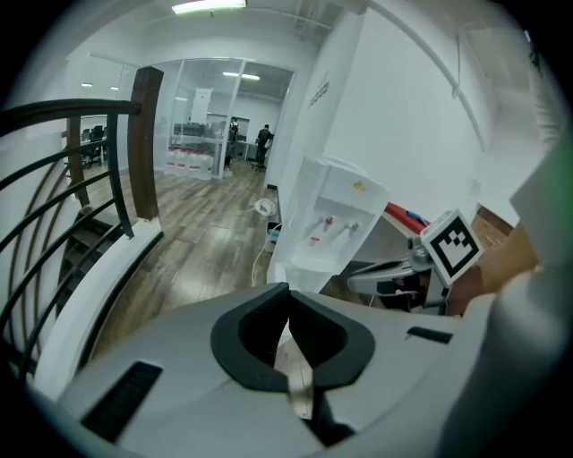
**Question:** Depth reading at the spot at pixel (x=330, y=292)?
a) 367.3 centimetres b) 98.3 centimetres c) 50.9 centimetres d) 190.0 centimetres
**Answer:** b) 98.3 centimetres

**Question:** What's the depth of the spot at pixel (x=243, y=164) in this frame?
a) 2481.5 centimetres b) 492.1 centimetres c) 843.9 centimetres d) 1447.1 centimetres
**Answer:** b) 492.1 centimetres

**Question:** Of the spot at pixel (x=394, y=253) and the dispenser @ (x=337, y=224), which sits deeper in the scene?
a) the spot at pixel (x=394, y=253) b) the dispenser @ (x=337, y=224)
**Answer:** a) the spot at pixel (x=394, y=253)

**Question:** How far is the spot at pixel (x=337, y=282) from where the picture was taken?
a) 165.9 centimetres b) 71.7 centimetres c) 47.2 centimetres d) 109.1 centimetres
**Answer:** d) 109.1 centimetres

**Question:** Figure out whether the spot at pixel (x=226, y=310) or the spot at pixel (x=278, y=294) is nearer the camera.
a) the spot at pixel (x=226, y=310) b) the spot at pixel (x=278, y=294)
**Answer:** a) the spot at pixel (x=226, y=310)

